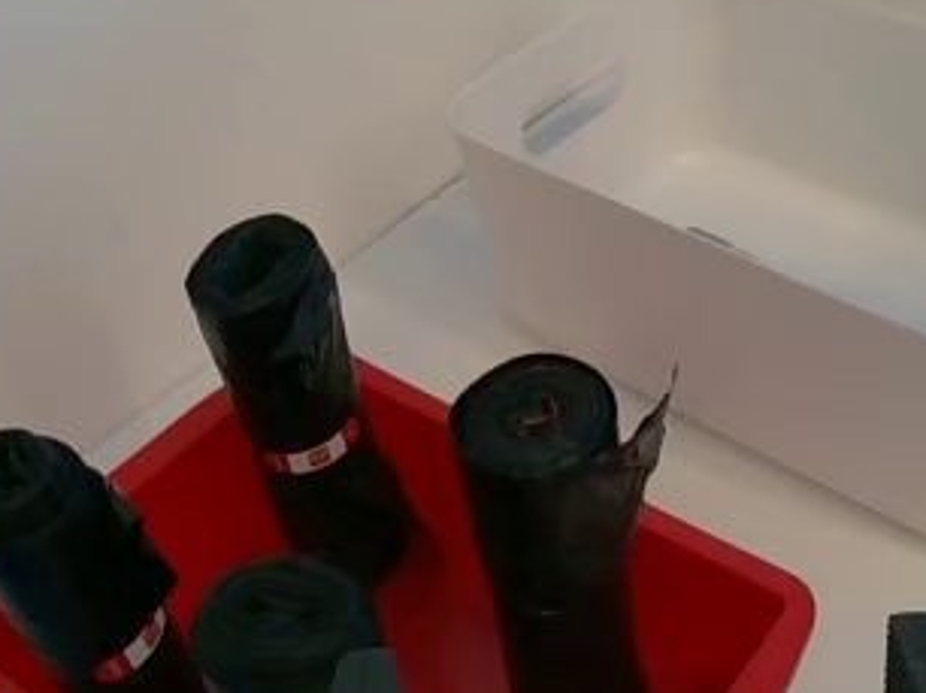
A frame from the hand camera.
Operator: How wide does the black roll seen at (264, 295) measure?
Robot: Around 39 mm, I'd say.
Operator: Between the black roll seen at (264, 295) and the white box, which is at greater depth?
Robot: It's the white box.
